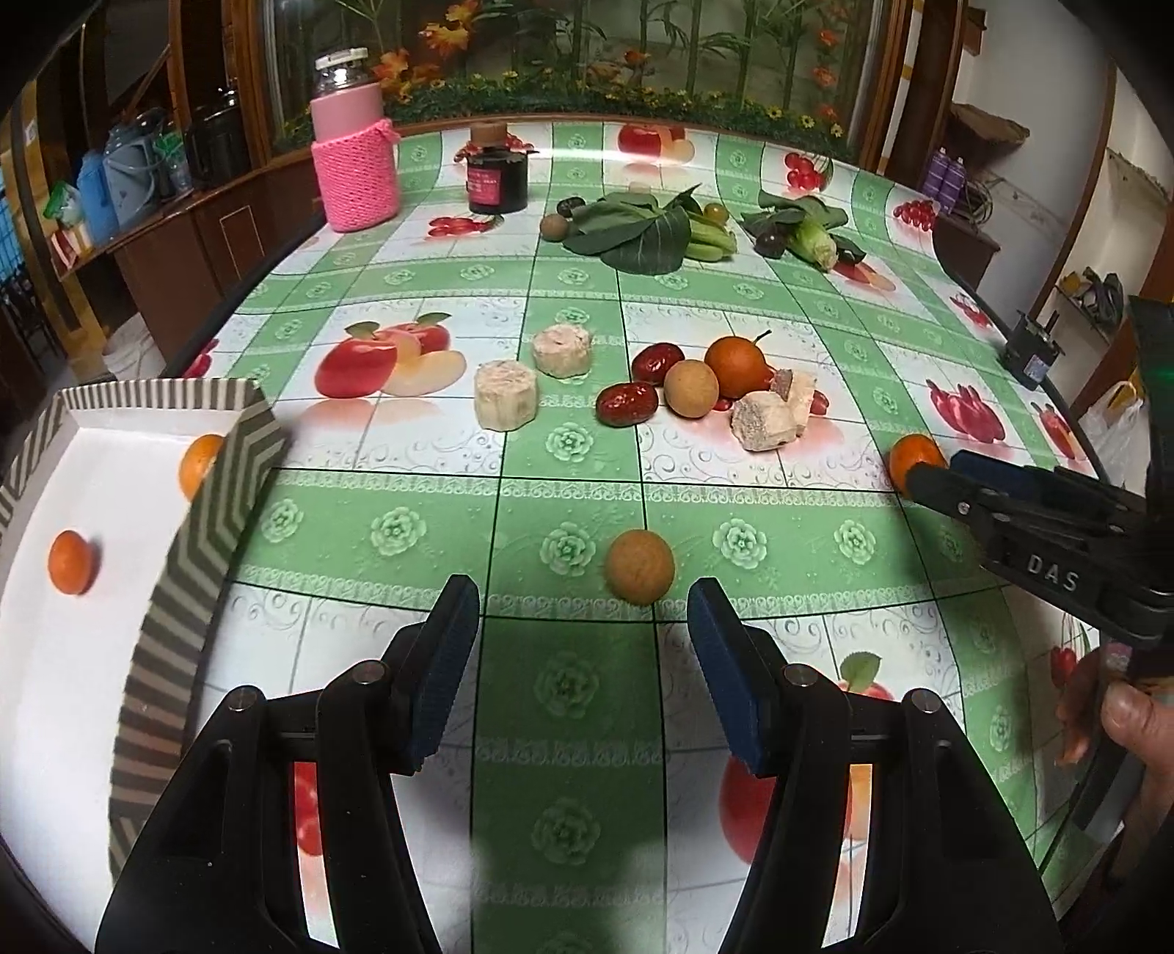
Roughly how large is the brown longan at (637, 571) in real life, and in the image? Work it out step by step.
True span ≈ 2.5 cm
Edges: (623, 601), (656, 533)
Apparent span = sqrt((656 - 623)^2 + (601 - 533)^2) = 76 px
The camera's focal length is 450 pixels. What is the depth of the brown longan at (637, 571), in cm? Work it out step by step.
Depth = focal length * true span / apparent span = 450 * 2.5 / 76 = 14.8 cm
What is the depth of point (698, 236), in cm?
29.9
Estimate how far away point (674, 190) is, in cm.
42.8
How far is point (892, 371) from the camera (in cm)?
25.4
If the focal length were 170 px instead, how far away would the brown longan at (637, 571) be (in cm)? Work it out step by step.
Depth = focal length * true span / apparent span = 170 * 2.5 / 76 = 5.6 cm
